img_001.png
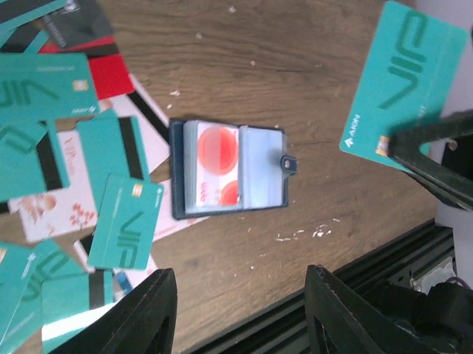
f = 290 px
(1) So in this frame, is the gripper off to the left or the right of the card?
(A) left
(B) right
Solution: A
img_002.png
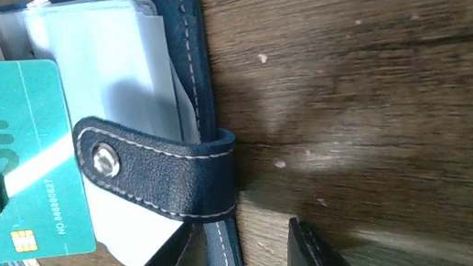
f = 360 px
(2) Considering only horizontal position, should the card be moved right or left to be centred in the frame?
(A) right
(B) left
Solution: A
